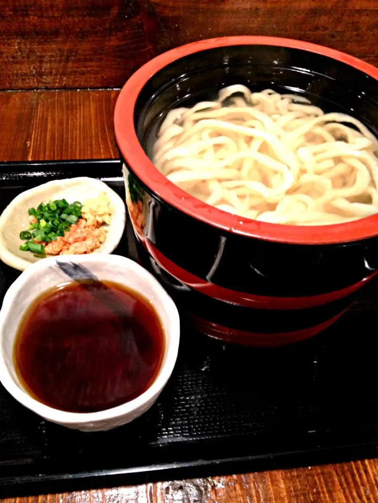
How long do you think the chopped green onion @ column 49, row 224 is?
47 mm
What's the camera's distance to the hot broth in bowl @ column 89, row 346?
304 mm
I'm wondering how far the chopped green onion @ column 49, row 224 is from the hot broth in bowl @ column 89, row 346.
97 mm
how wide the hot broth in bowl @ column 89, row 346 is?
77 mm
